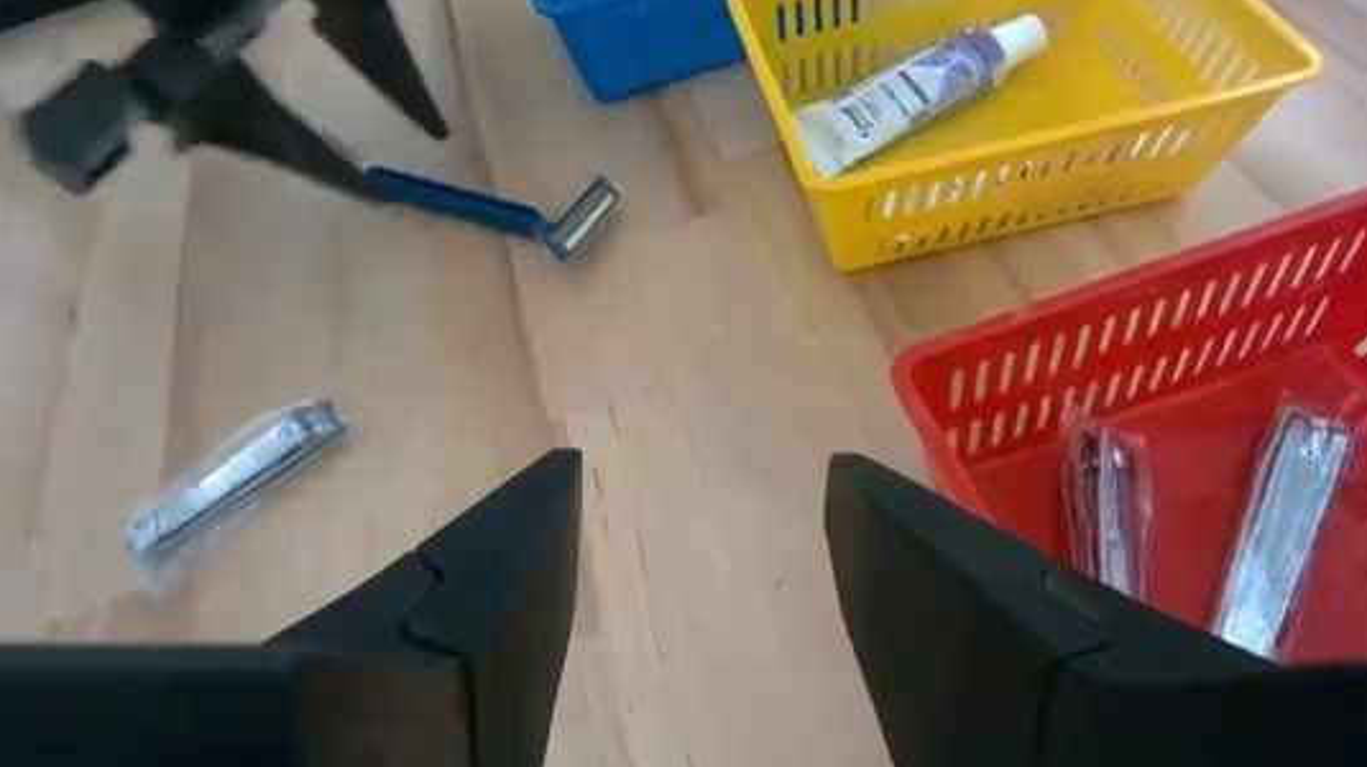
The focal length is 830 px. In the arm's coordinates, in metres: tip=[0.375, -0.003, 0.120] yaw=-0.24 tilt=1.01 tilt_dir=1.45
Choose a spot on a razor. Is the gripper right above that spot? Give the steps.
Razor: at (471, 200)
Going straight down, the gripper lands at: (778, 716)
Offset right in the picture ≈ -0.102 m
Offset up in the picture ≈ 0.191 m
Picture right, in the arm's axes = (cos(yaw), sin(yaw)) = (cos(-0.24), sin(-0.24)) = (0.971, -0.238)
Picture up, in the arm's axes = (-sin(yaw), cos(yaw)) = (0.238, 0.971)
Move = offset right × picture right + offset up × picture up = -0.102 × (0.971, -0.238) + 0.191 × (0.238, 0.971) = (-0.054, 0.210) m
Goal = tip + move = (0.375, -0.003) + (-0.054, 0.210) = (0.321, 0.207) m
Distance to move = √((-0.054)² + 0.210²) = 0.217 m
Lined up (within 0.02 m)? 0.217 ≥ 0.02, so no
